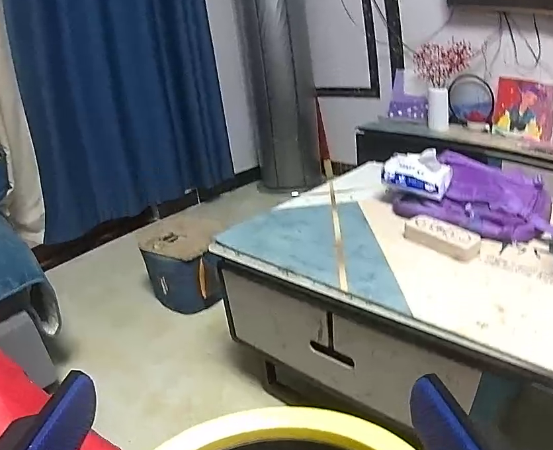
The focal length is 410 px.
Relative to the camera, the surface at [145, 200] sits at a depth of 2.12 m.
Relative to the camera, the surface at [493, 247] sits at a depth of 0.72 m.
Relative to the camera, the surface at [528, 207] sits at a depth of 0.78 m.
